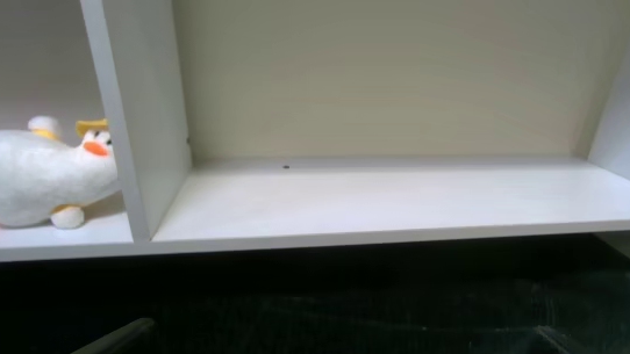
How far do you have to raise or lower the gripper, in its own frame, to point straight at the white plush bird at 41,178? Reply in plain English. The TCP, moving up or down in gripper coordinates to center on the white plush bird at 41,178, needs to go 0.037 m down.
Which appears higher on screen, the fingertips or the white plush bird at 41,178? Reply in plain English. In the camera image, the white plush bird at 41,178 appears higher than the fingertips.
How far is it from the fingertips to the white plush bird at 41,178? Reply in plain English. The distance from the fingertips to the white plush bird at 41,178 is 0.297 m.
